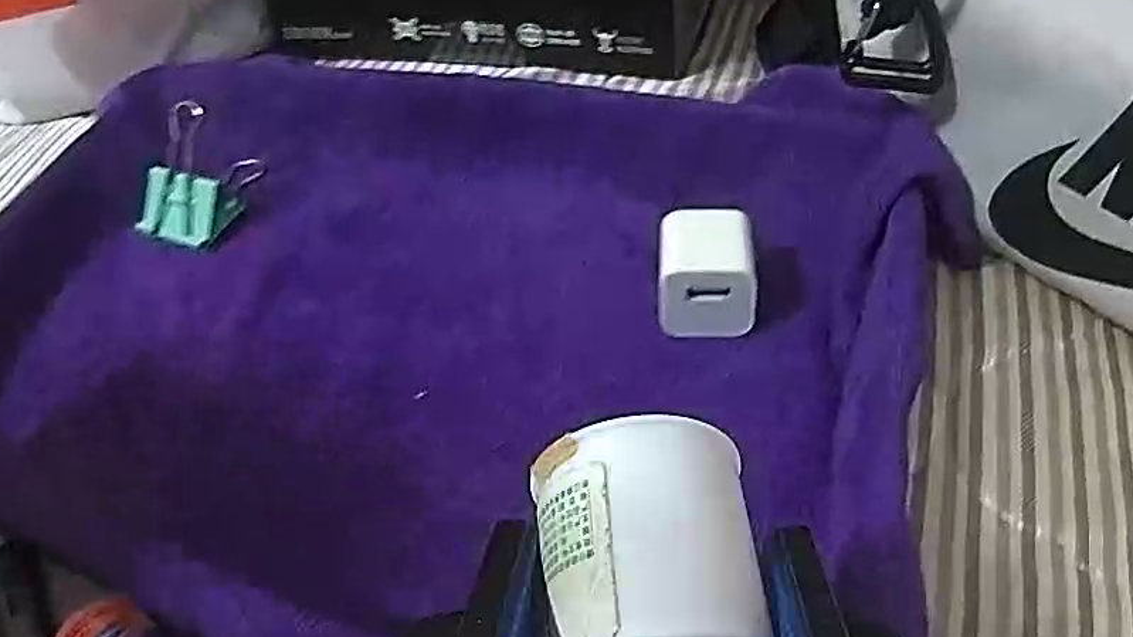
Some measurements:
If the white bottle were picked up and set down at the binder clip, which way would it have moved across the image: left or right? left
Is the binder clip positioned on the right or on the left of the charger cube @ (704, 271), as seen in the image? left
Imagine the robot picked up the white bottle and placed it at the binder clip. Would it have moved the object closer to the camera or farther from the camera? farther
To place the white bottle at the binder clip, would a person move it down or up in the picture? up
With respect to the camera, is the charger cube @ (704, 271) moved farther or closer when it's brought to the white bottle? closer
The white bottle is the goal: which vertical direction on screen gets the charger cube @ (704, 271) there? down
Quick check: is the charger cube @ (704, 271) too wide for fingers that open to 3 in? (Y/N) N
